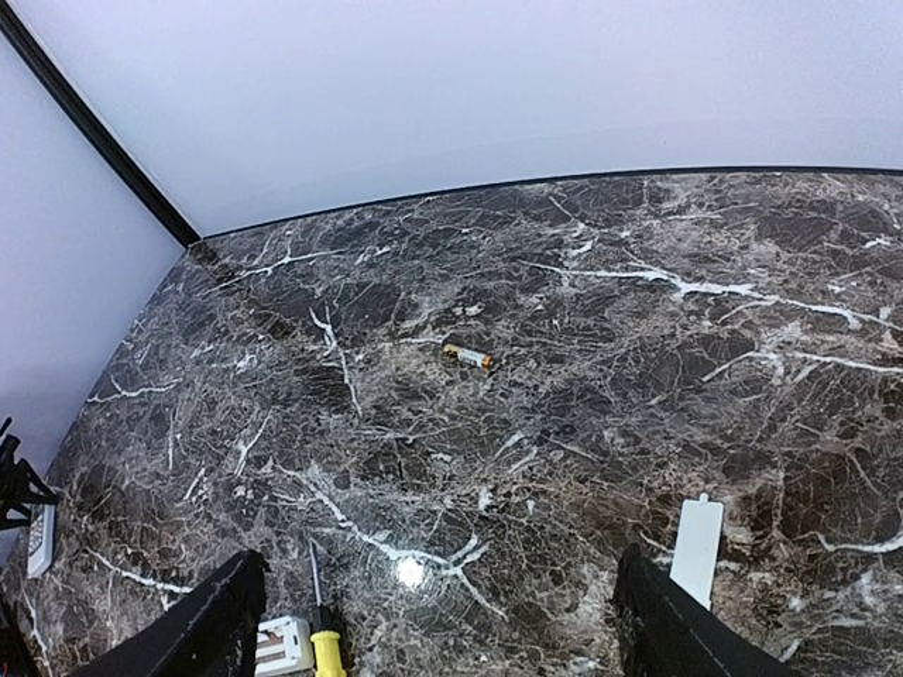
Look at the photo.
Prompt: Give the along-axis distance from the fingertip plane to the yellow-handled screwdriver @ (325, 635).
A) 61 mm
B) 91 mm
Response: B

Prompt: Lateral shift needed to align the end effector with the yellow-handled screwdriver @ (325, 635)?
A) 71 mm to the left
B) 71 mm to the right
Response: A

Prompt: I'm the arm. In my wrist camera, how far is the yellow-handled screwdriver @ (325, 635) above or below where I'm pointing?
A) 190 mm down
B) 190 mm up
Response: A

